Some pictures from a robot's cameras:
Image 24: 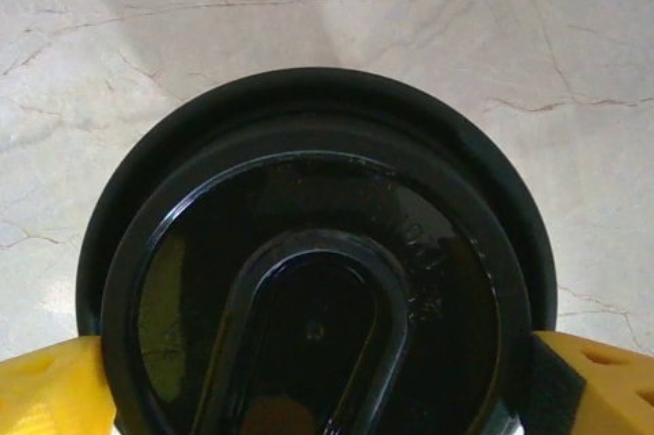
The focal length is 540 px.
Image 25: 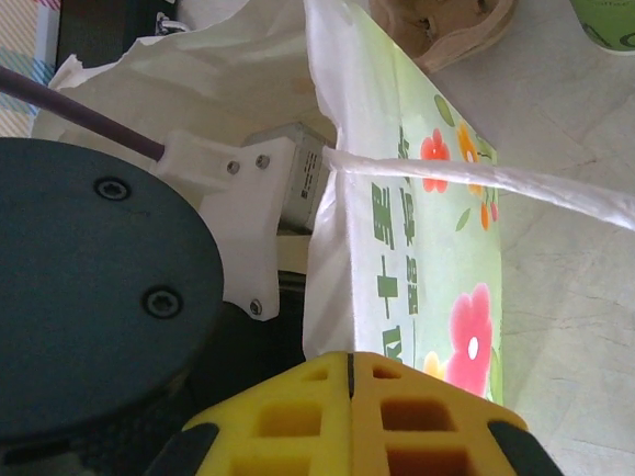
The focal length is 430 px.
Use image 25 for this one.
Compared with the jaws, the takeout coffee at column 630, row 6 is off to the right.
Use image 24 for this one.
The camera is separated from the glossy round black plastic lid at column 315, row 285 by 3.5 inches.
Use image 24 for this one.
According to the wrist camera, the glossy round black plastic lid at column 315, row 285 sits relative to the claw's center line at 0.6 inches up.
